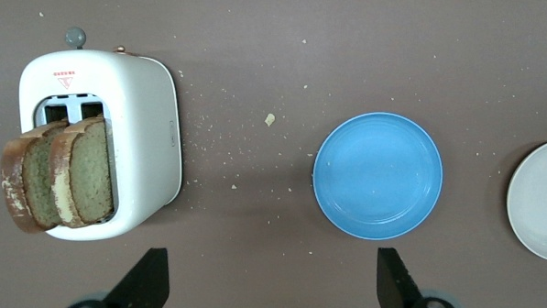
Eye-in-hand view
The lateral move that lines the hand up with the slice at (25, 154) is 9.8 inches to the left.
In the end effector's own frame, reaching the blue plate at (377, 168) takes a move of 5.4 inches to the right, 1.8 inches down and 15.4 inches forward.
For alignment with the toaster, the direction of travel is left.
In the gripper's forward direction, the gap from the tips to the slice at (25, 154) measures 6.8 inches.
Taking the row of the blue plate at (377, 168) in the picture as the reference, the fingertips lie below it.
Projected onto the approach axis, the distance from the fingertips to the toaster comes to 9.3 inches.
